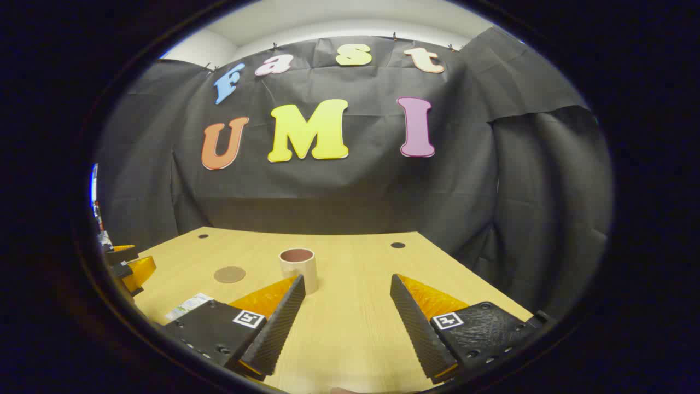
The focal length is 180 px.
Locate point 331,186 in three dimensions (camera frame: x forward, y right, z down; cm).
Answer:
(70.0, -8.5, -6.7)

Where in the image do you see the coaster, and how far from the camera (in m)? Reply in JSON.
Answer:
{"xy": [229, 273], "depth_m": 0.352}

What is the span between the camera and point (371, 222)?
0.740m

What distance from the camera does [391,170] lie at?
68.4cm

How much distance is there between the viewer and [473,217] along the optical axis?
0.655 meters

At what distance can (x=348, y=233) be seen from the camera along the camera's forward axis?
74.7 cm

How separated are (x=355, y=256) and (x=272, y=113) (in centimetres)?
80.6

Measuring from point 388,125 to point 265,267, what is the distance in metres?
0.732

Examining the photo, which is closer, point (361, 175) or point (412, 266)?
point (412, 266)

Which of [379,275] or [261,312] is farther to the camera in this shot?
[379,275]

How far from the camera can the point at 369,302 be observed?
1.017 feet

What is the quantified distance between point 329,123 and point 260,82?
0.568 m

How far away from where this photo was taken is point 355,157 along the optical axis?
2.258ft

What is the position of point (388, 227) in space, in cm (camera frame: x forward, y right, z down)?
(74.5, 15.6, 12.8)

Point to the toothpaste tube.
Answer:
(189, 305)

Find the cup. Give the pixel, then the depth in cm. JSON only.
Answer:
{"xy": [298, 268], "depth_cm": 31.7}

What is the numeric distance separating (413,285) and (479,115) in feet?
2.921

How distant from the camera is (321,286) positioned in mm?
370

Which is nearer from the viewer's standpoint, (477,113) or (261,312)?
(261,312)

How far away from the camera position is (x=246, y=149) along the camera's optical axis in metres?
0.672
